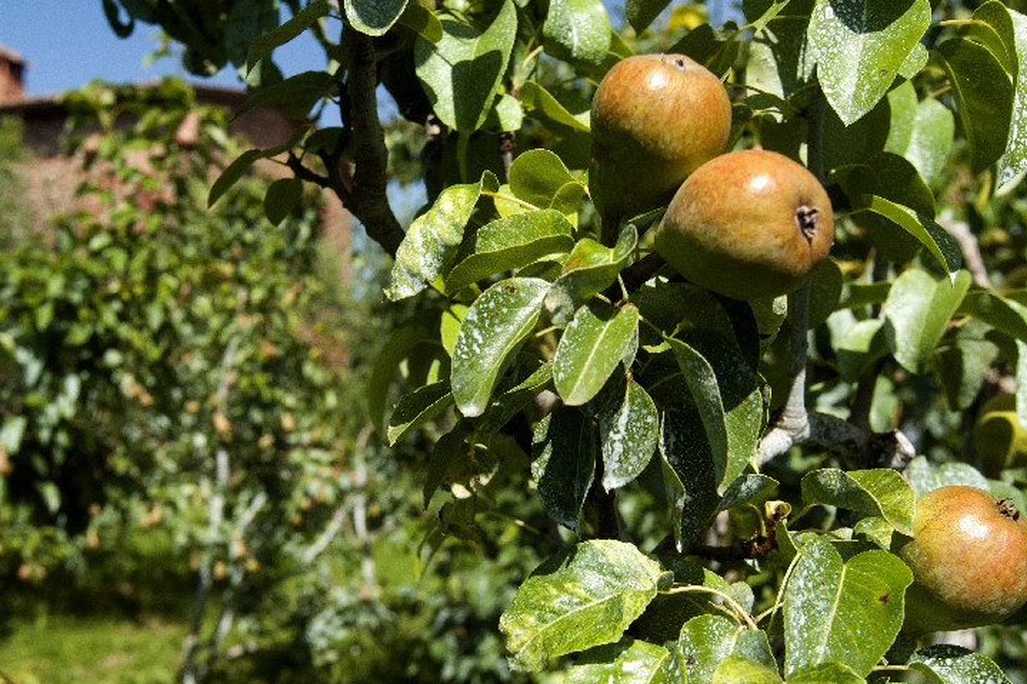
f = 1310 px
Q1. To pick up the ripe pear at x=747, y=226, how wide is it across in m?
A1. 0.067m.

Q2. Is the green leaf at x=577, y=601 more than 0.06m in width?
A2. No.

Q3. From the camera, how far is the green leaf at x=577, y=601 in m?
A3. 0.542m.

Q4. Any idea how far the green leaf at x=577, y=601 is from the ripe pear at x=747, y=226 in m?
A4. 0.170m.

